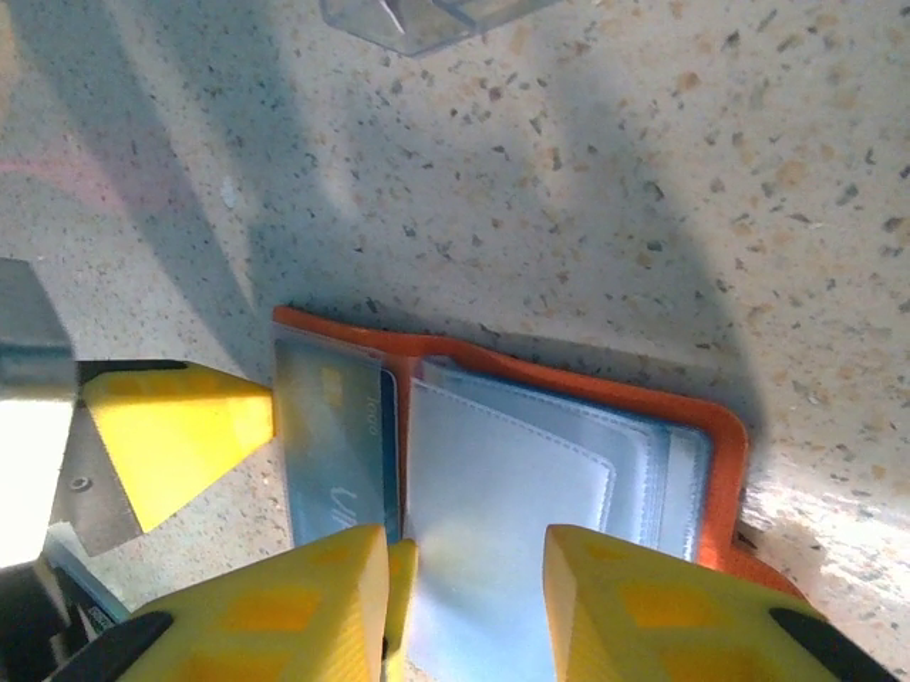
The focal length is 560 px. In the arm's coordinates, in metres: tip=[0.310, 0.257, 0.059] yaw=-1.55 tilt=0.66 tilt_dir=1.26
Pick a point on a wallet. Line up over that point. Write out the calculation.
Wallet: pixel (509, 448)
Spot straight below the gripper: (566, 467)
Error right in the picture ≈ -0.014 m
Error up in the picture ≈ 0.001 m
Picture right, in the arm's axes = (cos(yaw), sin(yaw)) = (cos(-1.55), sin(-1.55)) = (0.021, -1.000)
Picture up, in the arm's axes = (-sin(yaw), cos(yaw)) = (1.000, 0.021)
Move = error right × picture right + error up × picture up = -0.014 × (0.021, -1.000) + 0.001 × (1.000, 0.021) = (0.001, 0.014) m
New position = tip + move = (0.310, 0.257) + (0.001, 0.014) = (0.311, 0.271) m
Distance to move = √(0.001² + 0.014²) = 0.014 m
Already lined up (within 0.02 m)? 0.014 < 0.02, so yes
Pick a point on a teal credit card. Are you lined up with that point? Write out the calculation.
Teal credit card: pixel (336, 404)
Spot straight below the gripper: (566, 467)
Error right in the picture ≈ -0.074 m
Error up in the picture ≈ -0.001 m
Picture right, in the arm's axes = (cos(yaw), sin(yaw)) = (cos(-1.55), sin(-1.55)) = (0.021, -1.000)
Picture up, in the arm's axes = (-sin(yaw), cos(yaw)) = (1.000, 0.021)
Move = error right × picture right + error up × picture up = -0.074 × (0.021, -1.000) + (-0.001) × (1.000, 0.021) = (-0.003, 0.074) m
New position = tip + move = (0.310, 0.257) + (-0.003, 0.074) = (0.307, 0.331) m
Distance to move = √((-0.003)² + 0.074²) = 0.074 m
Lined up (within 0.02 m)? 0.074 ≥ 0.02, so no
